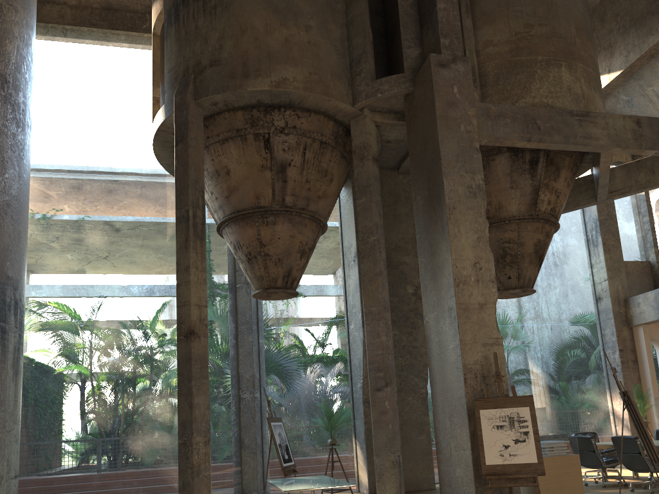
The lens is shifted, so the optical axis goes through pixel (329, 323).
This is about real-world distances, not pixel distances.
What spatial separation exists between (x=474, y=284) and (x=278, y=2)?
17.6 ft

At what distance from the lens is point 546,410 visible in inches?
2094

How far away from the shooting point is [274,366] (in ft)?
140

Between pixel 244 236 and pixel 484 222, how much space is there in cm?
398

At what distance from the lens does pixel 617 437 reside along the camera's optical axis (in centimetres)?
910

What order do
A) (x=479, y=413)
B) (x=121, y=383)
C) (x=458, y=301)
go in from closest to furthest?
(x=479, y=413), (x=458, y=301), (x=121, y=383)

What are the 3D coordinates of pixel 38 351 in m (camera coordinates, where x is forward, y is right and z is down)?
(39.97, -20.58, 1.99)

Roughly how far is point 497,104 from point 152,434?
37226mm

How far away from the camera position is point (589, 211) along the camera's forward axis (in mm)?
14941

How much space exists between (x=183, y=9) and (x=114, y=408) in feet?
111

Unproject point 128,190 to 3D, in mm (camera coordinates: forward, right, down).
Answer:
(46161, -16414, -10891)

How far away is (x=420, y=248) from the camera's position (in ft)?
28.1

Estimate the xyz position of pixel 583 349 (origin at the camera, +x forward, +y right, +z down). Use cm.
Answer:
(5244, 2354, 243)

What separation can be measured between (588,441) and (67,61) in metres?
26.8

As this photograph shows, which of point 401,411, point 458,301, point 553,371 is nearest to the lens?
point 458,301

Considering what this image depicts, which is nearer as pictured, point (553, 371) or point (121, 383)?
point (121, 383)

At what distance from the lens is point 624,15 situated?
536 inches

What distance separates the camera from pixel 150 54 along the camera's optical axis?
27.1 meters

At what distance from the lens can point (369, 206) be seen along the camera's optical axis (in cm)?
904

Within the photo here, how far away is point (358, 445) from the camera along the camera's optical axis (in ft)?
36.8

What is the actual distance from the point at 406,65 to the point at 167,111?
385 cm

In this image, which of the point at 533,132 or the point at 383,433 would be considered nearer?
the point at 383,433
